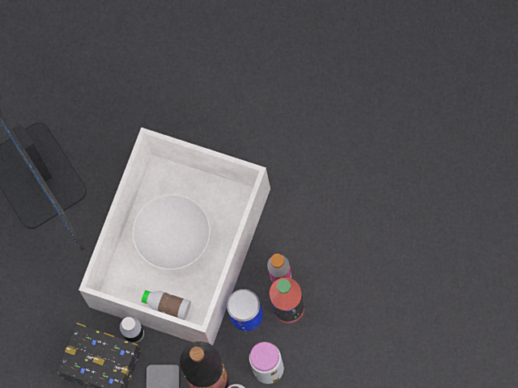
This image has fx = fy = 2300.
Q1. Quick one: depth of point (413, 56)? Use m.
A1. 5.39m

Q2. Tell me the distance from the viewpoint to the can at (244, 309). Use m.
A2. 5.14m

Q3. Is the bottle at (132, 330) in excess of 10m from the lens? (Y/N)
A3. N

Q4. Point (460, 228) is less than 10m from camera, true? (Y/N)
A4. Y

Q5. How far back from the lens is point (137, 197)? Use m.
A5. 5.34m

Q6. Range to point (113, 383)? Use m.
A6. 5.14m

